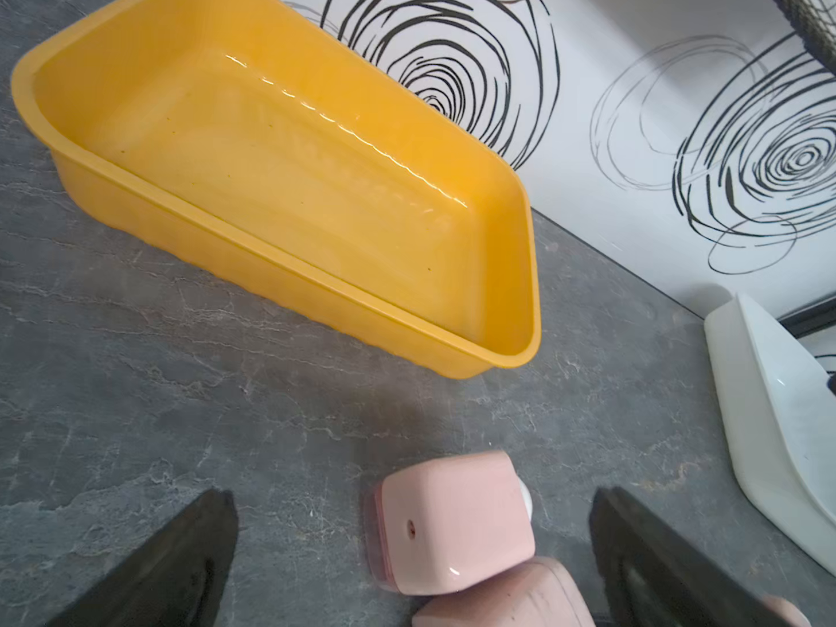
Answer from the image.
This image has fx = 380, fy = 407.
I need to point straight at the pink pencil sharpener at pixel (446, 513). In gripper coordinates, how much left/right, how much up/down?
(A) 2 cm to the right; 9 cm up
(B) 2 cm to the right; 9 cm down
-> B
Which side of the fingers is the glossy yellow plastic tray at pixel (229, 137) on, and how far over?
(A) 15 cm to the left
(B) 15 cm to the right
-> A
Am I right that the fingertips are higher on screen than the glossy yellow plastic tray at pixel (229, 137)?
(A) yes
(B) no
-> B
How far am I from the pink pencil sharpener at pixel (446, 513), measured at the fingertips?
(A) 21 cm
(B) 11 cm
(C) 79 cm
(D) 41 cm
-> B
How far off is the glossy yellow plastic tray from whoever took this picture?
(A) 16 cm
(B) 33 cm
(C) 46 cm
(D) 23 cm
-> B
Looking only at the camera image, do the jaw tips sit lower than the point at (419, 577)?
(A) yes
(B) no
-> B
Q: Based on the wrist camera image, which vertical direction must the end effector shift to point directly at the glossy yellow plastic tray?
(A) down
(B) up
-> B
